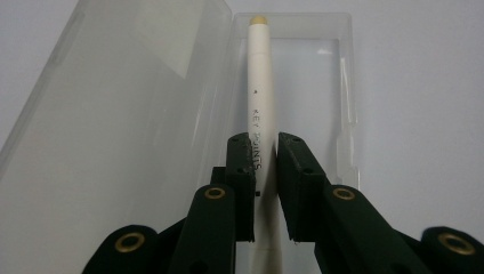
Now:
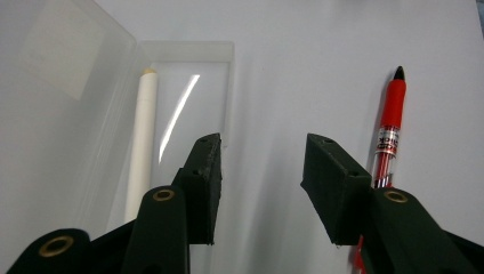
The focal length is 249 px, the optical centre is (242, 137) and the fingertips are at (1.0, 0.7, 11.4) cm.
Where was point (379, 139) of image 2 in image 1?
out of view
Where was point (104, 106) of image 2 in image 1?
[204, 87]
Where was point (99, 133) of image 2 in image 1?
[198, 117]
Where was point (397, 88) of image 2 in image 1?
out of view
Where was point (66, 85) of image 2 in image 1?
[174, 60]
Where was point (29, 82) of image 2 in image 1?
[142, 56]
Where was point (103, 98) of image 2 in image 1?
[204, 78]
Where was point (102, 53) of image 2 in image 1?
[204, 25]
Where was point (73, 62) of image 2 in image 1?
[179, 34]
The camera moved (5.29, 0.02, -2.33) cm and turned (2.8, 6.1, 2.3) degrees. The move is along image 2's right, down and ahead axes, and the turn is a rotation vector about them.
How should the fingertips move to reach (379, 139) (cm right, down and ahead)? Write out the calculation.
Match in image 1: out of view, so can't triangulate
Estimated depth ≈ 15.2 cm
Right of the camera = (x - centre x) · depth / focal length = (379 - 242) · 15.2 / 249 = 8.4 cm
Down from the camera = (y - centre y) · depth / focal length = (139 - 137) · 15.2 / 249 = 0.1 cm
Offset = (right, down, depth) - fingertips = (8.4, 0.1, 15.2) - (1.0, 0.7, 11.4) = (7.4, -0.6, 3.8) cm
Between the fingers? no
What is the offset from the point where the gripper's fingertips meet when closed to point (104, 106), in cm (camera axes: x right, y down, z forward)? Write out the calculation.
Match in image 1: (204, 87)
Lens distortion: small
Corrected for the turn = (204, 87) rotated by (-2.8, -6.1, -2.3) degrees = (175, 101)
Shift in x = 175 - 104 = 71 px
Pixels from centre = 175 - 242 = -67 px
Depth = (focal length · move right - pixels from centre · move ahead) / shift = (249 · 5.29 - (-67) · (-2.33)) / 71 = (1317.21 - 156.11) / 71 = 1161.1 / 71 = 16.4 cm
Right of the camera = (x - centre x) · depth / focal length = (104 - 242) · 16.4 / 249 = -9.1 cm
Down from the camera = (y - centre y) · depth / focal length = (106 - 137) · 16.4 / 249 = -2.0 cm
Offset = (right, down, depth) - fingertips = (-9.1, -2.0, 16.4) - (1.0, 0.7, 11.4) = (-10.1, -2.7, 5.0) cm
Between the fingers? no
